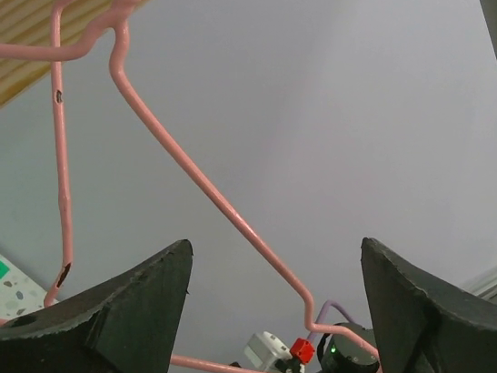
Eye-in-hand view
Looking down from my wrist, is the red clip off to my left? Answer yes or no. no
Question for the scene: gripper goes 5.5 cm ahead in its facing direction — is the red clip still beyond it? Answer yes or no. no
